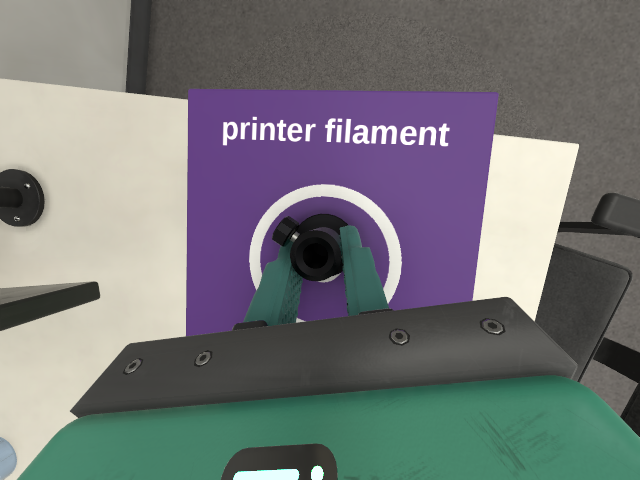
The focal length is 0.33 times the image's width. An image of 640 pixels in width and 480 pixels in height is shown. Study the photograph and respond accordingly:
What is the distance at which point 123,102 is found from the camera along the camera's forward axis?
0.382 metres

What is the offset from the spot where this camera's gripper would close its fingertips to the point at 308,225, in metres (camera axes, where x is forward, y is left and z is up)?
(0.007, 0.009, 0.012)

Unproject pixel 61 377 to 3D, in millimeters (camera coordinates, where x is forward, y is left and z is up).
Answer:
(441, 485, -258)

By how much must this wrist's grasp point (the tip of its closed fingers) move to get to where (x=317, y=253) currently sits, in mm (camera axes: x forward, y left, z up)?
(5, 3, -6)

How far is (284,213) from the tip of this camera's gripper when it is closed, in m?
0.038

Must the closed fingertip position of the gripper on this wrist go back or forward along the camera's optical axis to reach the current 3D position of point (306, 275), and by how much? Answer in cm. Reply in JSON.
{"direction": "back", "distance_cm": 3.7}

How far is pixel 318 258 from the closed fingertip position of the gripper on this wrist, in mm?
12

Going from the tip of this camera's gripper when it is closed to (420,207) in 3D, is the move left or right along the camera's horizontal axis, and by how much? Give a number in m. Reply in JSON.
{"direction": "right", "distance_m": 0.067}

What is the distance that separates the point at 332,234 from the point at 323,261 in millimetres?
18

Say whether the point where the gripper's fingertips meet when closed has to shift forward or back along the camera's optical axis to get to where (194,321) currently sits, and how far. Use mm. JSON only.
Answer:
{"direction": "forward", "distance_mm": 30}

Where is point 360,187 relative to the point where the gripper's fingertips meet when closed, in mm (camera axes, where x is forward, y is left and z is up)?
(9, -27, 39)

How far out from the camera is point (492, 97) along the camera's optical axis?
0.488 feet

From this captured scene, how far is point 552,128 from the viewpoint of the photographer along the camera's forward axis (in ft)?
3.263

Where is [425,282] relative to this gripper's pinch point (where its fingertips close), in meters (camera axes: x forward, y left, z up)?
(0.010, -0.072, -0.027)

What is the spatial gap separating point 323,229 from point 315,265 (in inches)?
0.81

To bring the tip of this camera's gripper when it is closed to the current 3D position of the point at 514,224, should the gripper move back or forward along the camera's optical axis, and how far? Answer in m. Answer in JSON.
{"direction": "forward", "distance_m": 0.186}

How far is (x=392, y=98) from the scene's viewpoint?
0.155 metres

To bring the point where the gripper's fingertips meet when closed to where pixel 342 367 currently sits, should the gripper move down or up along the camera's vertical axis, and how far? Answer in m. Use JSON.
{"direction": "down", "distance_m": 0.026}

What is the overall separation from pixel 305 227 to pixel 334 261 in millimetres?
54

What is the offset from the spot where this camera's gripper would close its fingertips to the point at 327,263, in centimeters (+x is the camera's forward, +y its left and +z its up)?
(-3.8, -0.2, -0.9)
